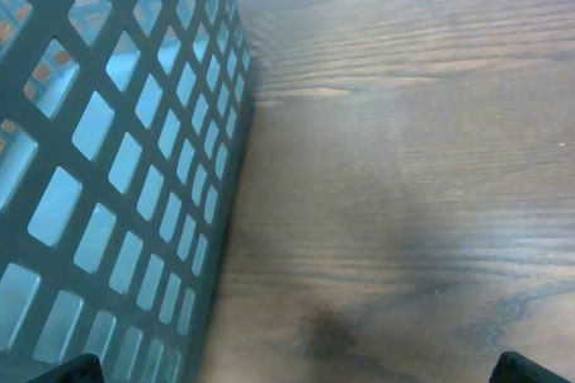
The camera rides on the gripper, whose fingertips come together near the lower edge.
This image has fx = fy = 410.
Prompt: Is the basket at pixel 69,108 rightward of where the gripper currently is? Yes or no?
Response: no

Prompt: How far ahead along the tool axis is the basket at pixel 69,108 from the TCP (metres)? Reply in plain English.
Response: The axial distance from the jaws to the basket at pixel 69,108 is 0.070 m.

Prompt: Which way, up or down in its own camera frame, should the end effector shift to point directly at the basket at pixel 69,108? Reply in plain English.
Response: To aim directly at the basket at pixel 69,108, the end effector must shift, in its own camera frame, up.

